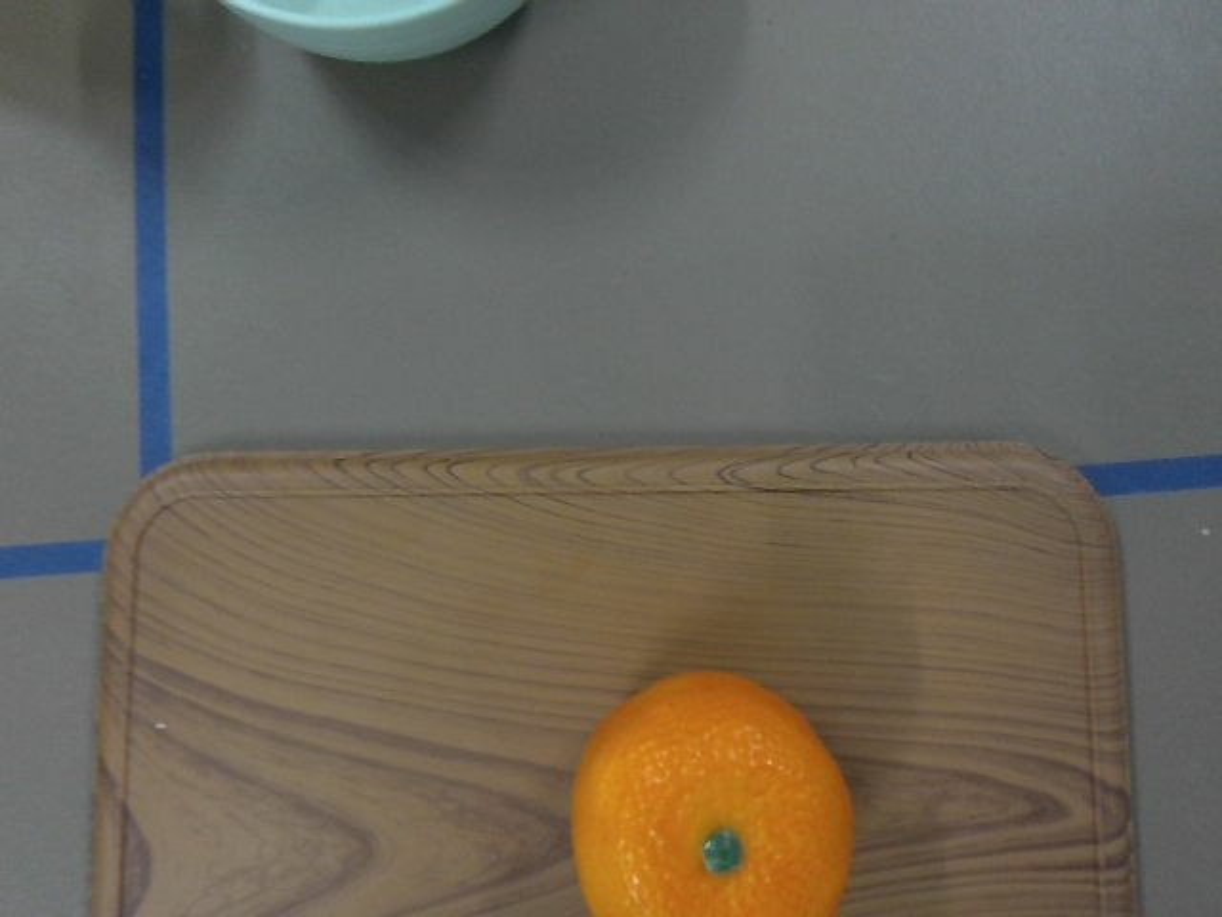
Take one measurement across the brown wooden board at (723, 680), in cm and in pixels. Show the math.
Physical size ≈ 29.8 cm
Endpoints: (104, 680), (1123, 680)
Size in the image = 1123 − 104 = 1019 px
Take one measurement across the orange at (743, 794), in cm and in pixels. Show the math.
Physical size ≈ 6.6 cm
Endpoints: (573, 794), (848, 794)
Size in the image = 848 − 573 = 275 px
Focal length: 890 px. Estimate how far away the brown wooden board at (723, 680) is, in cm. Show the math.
Depth = focal length × physical size / size in the image = 890 × 29.8 / 1019 = 26.0 cm
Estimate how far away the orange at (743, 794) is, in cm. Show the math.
Depth = focal length × physical size / size in the image = 890 × 6.6 / 275 = 21.4 cm
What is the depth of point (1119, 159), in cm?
28.4
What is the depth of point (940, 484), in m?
0.261
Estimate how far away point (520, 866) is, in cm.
24.9
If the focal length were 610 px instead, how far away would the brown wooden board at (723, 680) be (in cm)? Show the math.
Depth = focal length × physical size / size in the image = 610 × 29.8 / 1019 = 17.8 cm
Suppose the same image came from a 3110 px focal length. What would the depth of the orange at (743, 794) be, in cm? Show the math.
Depth = focal length × physical size / size in the image = 3110 × 6.6 / 275 = 74.6 cm
